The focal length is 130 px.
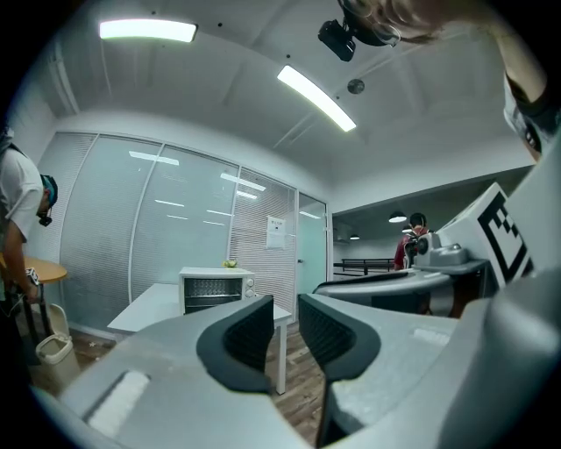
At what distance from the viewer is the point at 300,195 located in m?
2.47

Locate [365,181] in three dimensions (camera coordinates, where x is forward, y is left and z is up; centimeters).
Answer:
(238.6, -164.6, 92.0)

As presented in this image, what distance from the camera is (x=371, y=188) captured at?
2.28 meters

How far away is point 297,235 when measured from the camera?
2.23 metres

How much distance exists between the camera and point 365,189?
2.38m

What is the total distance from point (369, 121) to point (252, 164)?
2543mm

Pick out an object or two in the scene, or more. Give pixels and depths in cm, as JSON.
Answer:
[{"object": "toaster oven", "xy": [215, 289], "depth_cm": 81.6}]

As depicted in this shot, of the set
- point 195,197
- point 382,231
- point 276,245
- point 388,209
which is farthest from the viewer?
point 382,231

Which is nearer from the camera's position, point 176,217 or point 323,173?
point 176,217

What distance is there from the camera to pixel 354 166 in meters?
2.61

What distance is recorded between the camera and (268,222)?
195.0 cm

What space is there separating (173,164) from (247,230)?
4.264 ft

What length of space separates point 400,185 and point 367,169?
0.77 m

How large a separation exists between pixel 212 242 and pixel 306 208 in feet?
5.74

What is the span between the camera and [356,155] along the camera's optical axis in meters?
2.59

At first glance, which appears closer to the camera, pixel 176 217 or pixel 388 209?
pixel 176 217

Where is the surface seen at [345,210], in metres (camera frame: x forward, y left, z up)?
(2.679, -1.316, 0.362)

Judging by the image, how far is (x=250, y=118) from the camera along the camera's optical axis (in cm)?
201.1
